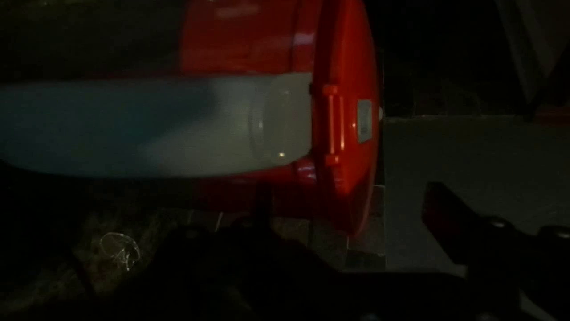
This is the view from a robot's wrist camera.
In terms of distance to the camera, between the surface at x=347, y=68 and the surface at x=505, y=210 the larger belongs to the surface at x=505, y=210.
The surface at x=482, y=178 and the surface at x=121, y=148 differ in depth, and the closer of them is the surface at x=121, y=148.
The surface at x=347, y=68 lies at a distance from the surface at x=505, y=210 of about 40.0 cm.
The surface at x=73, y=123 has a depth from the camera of 11.7 cm.
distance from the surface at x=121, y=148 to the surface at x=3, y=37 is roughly 18.4 cm
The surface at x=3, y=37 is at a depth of 21.8 cm.
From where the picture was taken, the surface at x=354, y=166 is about 16.0 cm away.
